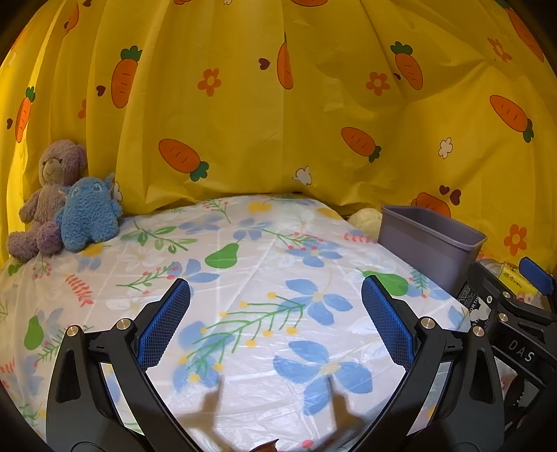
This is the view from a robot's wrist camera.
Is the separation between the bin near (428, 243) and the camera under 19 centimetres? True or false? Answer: False
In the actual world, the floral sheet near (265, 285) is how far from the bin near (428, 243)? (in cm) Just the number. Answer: 29.2
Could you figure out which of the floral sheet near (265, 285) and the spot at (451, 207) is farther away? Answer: spot at (451, 207)
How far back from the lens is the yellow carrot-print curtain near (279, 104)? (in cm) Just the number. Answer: 44.7
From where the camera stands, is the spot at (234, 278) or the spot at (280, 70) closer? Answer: spot at (234, 278)
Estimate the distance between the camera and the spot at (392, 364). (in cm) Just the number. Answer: 17.0
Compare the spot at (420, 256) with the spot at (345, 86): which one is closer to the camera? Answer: spot at (420, 256)
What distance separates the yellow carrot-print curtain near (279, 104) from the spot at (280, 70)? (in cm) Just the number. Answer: 8.9
